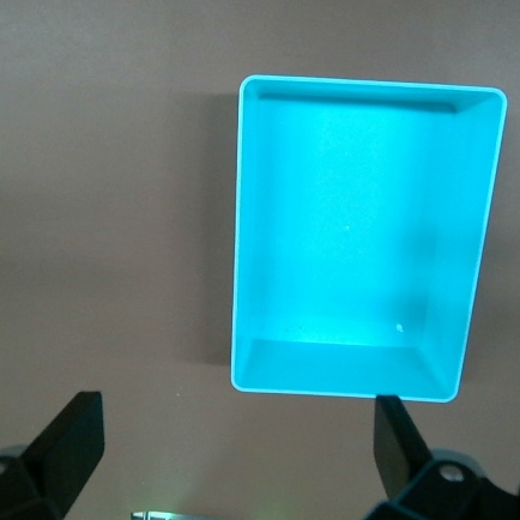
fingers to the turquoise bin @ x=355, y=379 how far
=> 0.379m
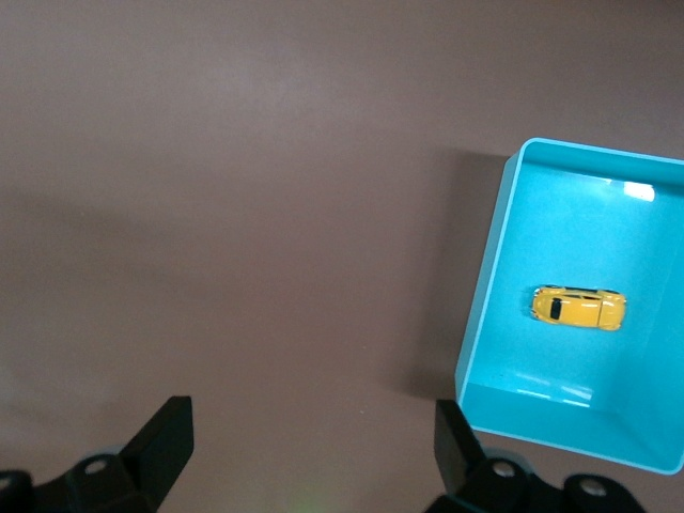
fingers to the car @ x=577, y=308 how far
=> 0.441m
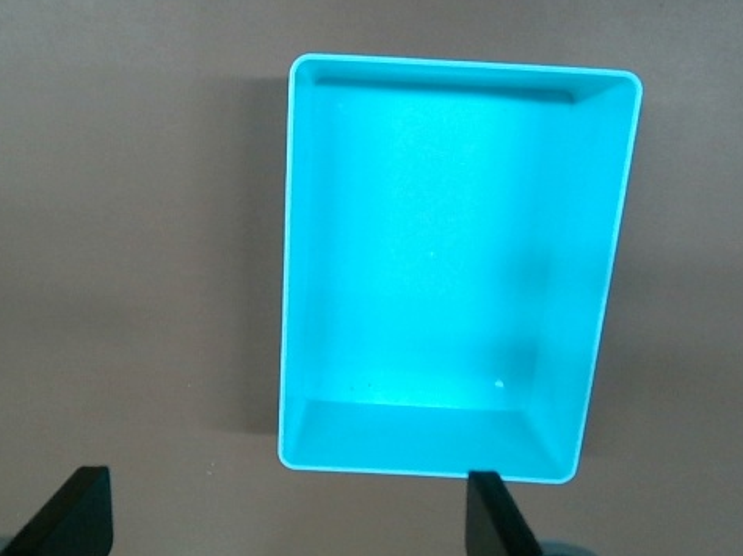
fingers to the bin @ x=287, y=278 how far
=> 0.283m
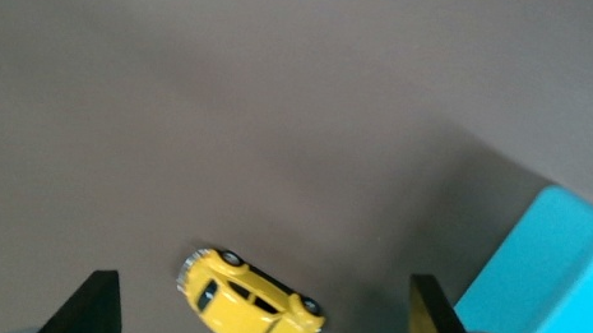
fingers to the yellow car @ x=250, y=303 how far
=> 0.193m
